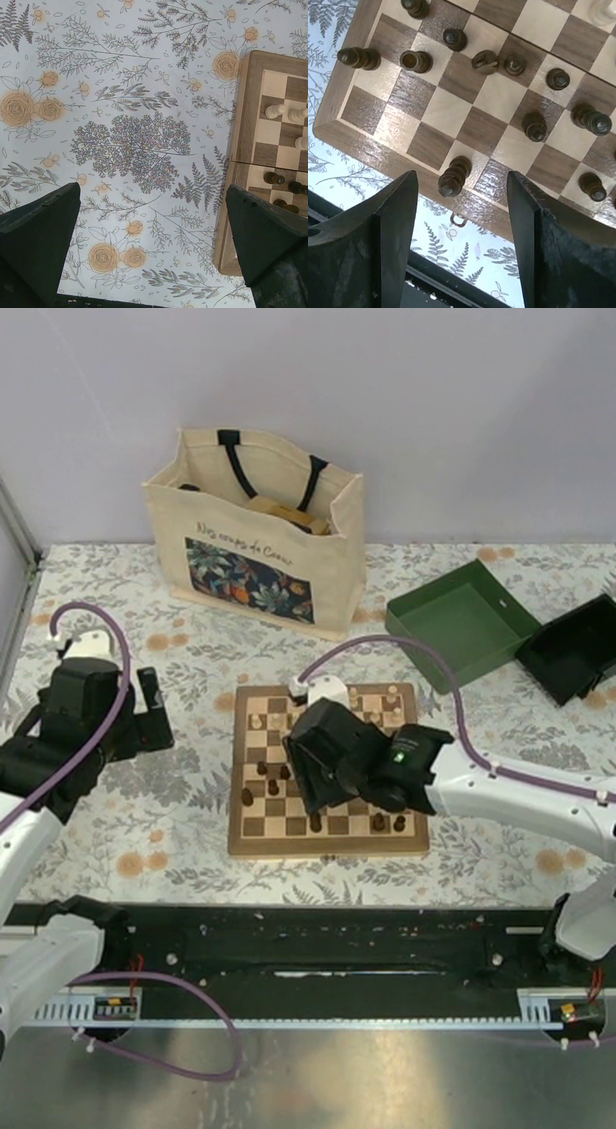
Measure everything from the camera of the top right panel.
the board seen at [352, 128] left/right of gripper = left
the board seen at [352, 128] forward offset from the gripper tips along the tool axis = 86 millimetres
